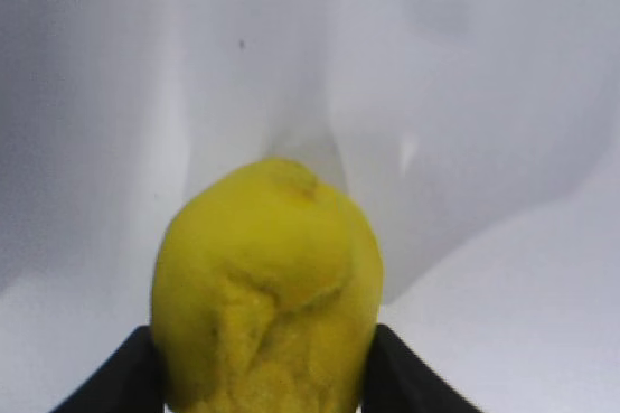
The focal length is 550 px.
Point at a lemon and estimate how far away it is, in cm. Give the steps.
Location: (270, 273)
Edge pixels: (152, 289), (371, 337)
Apparent size = sqrt((371 - 152)^2 + (337 - 289)^2) = 224 px
Actual size: about 4.5 cm
Distance from the camera = focal length * actual size / apparent size = 550 * 4.5 / 224 = 11.0 cm
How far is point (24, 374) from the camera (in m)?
0.168
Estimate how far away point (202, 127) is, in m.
0.129
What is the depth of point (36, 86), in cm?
13.1
